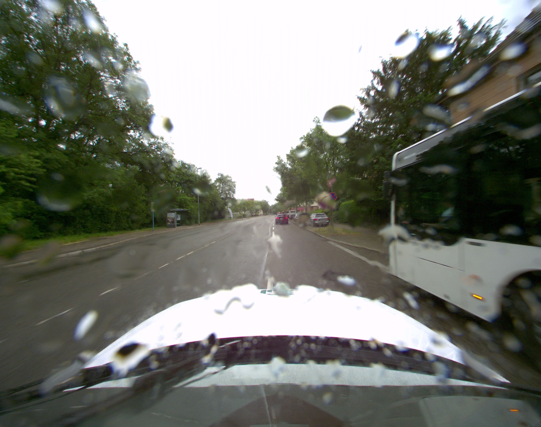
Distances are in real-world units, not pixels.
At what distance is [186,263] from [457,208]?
21.6 feet

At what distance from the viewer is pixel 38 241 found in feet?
41.1

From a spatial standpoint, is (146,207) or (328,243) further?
(146,207)

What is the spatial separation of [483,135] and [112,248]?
597 inches

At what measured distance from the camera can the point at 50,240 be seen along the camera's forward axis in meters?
12.9

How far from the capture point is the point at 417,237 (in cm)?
336

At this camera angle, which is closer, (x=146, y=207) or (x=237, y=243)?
(x=237, y=243)

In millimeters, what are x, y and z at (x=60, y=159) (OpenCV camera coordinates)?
(-14986, -3658, 14205)

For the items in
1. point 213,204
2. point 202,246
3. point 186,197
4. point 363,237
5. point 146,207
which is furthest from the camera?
point 213,204

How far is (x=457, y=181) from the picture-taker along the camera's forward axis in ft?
8.84

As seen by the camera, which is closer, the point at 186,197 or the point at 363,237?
the point at 363,237

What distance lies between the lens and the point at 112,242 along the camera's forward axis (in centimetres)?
1378

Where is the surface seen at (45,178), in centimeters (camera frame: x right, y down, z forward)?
(-1633, -235, 1446)

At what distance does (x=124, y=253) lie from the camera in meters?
9.23

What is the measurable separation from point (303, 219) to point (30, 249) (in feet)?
97.9

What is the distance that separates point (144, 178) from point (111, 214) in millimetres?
13039

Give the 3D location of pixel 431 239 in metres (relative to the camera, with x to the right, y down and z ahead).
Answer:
(2.31, 0.40, 2.97)

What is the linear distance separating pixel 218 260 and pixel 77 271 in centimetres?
417

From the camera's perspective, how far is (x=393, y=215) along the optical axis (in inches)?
161

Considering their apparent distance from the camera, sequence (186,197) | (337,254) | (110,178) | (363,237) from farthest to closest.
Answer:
(186,197) → (110,178) → (363,237) → (337,254)

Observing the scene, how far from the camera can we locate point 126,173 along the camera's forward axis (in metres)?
19.3

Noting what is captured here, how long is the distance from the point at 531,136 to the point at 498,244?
154 cm

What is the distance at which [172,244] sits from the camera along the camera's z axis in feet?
37.6
